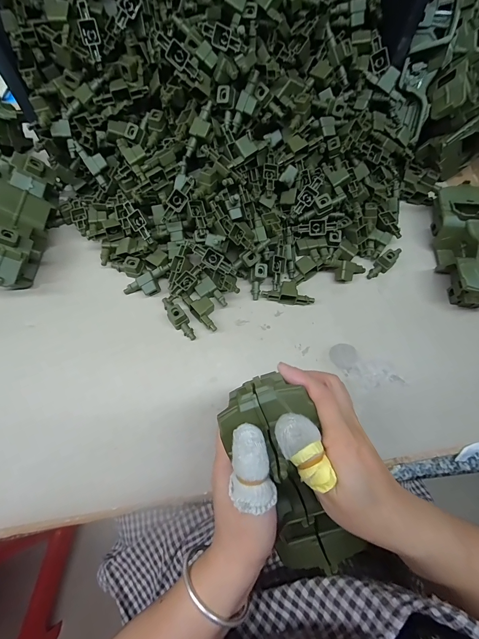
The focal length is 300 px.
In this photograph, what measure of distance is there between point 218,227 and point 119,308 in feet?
0.551

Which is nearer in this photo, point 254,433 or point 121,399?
point 254,433

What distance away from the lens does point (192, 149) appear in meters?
0.376

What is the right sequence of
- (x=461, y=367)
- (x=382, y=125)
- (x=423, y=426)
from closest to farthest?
(x=423, y=426)
(x=461, y=367)
(x=382, y=125)

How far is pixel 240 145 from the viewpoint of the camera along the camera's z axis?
369 mm

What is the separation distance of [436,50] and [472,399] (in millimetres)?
468

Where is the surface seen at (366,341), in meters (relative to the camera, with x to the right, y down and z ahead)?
(0.162, 0.028, 0.378)

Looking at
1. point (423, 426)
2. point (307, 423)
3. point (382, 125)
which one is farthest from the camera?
point (382, 125)

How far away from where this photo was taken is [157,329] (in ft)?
1.250

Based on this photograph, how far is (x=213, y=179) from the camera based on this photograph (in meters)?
0.382

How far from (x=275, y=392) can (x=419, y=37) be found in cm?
51.6

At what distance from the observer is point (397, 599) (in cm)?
21.2

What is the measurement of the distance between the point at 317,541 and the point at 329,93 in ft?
1.728

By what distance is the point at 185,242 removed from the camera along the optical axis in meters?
0.389

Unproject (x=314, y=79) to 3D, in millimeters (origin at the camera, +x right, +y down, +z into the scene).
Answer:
(102, -323, 400)

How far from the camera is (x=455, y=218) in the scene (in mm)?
400

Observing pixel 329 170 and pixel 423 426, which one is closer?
pixel 423 426

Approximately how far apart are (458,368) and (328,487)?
28.5 centimetres

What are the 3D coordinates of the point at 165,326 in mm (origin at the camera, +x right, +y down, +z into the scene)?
(-95, 9, 381)

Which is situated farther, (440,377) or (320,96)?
(320,96)

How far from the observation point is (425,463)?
1.100ft

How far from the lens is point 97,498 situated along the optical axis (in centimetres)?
30.8

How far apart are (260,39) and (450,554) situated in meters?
0.566
